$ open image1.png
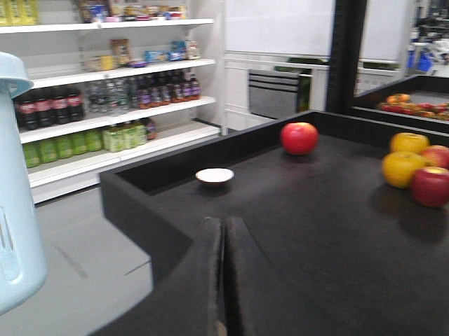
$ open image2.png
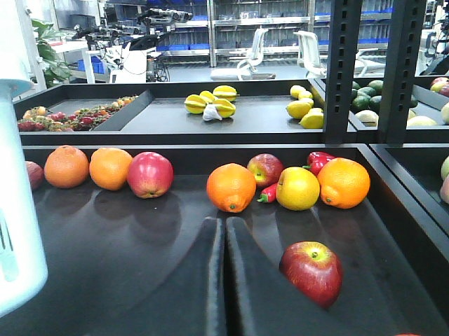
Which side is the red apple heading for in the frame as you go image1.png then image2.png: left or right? left
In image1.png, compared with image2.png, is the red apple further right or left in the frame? right
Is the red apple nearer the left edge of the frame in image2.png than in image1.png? yes
